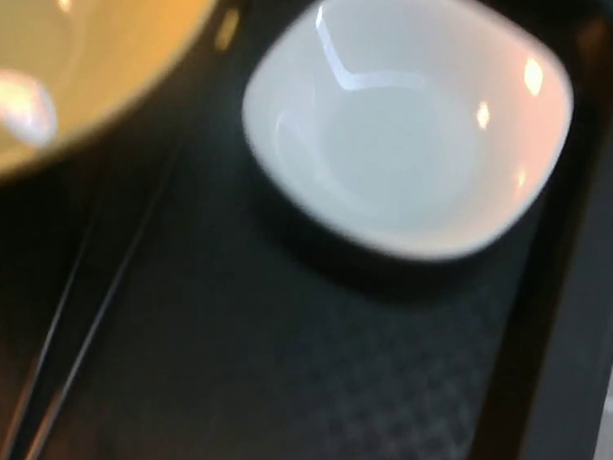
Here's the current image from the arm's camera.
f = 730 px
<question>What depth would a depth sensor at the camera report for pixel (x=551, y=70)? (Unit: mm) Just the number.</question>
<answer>327</answer>
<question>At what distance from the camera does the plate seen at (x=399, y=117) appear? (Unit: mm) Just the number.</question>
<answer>350</answer>
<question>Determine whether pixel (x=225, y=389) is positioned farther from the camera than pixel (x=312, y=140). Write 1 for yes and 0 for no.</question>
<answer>0</answer>
